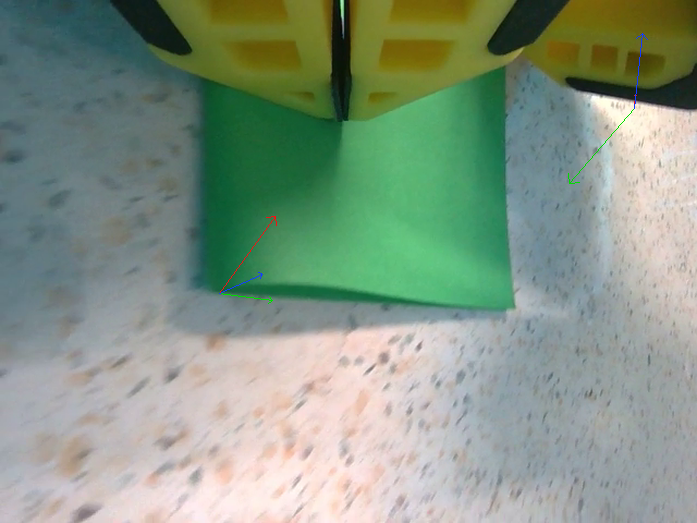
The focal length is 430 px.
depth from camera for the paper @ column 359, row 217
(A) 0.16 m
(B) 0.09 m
B
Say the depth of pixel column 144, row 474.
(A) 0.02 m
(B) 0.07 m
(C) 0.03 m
B
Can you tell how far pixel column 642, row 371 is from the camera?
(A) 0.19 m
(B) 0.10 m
A
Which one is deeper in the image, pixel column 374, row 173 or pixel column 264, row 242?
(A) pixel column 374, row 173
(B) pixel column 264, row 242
A
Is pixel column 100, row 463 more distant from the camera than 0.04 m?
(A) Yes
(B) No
A
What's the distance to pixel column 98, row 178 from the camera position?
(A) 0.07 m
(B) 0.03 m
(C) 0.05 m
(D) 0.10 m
A
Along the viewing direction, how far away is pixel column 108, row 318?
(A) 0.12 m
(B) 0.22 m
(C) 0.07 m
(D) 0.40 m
C
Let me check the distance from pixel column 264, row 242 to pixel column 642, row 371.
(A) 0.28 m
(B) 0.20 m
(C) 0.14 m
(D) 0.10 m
B
